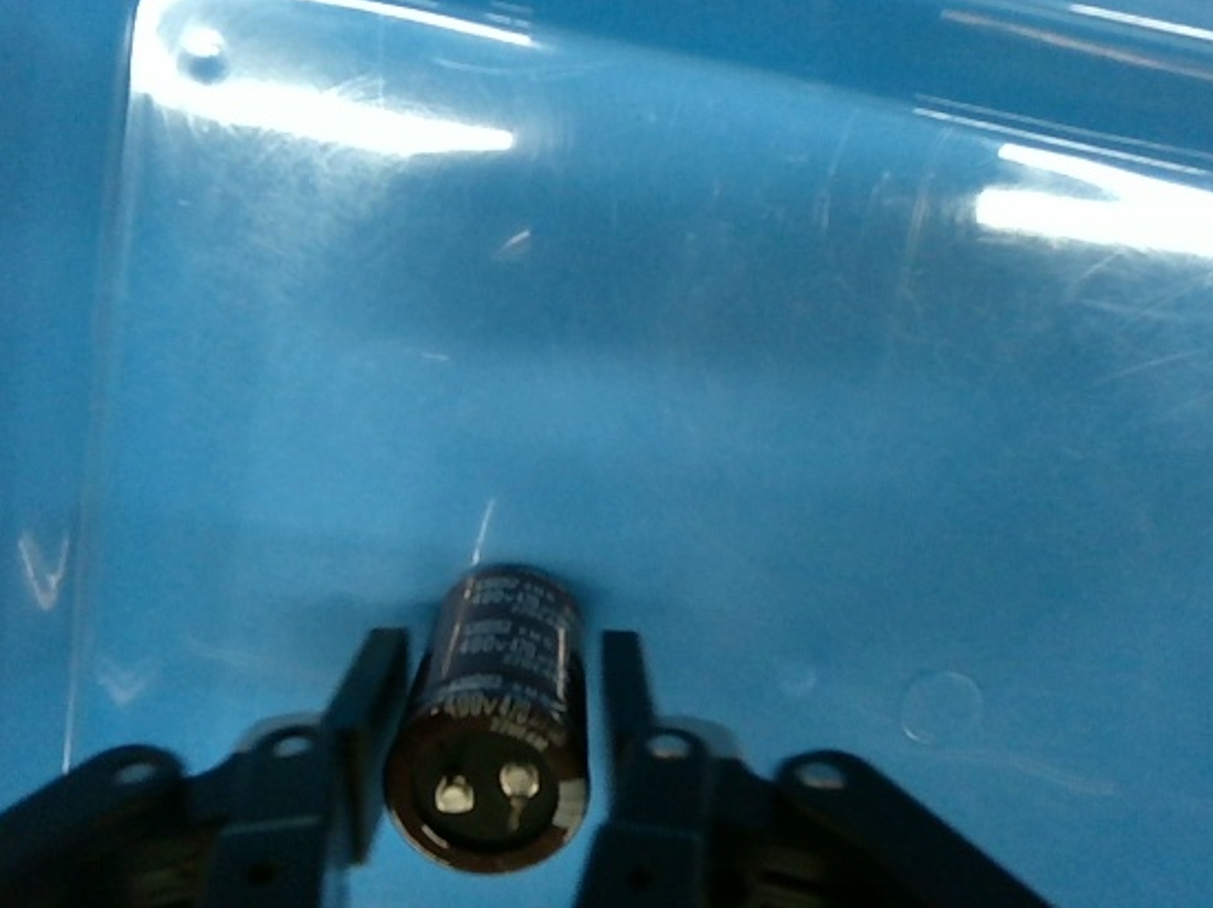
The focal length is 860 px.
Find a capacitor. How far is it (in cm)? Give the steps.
Location: (500, 712)
Edges: (414, 690), (587, 751)
Size in pixels = sqrt((587 - 414)^2 + (751 - 690)^2) = 183 px
True size ≈ 2.8 cm
Distance = focal length * true size / size in pixels = 860 * 2.8 / 183 = 13.2 cm
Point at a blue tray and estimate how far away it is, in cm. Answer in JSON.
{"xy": [770, 332], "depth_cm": 15.3}
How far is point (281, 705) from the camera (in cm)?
17.3
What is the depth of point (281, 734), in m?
0.12
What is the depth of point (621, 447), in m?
0.16
